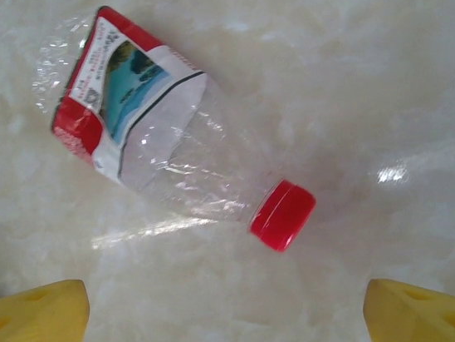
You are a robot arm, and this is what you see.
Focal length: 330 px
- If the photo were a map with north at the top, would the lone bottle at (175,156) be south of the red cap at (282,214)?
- no
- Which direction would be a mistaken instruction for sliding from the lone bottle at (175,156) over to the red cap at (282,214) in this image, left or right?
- left
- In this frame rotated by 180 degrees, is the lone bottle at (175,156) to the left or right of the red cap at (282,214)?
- right
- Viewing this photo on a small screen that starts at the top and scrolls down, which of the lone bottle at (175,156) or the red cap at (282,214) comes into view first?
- the lone bottle
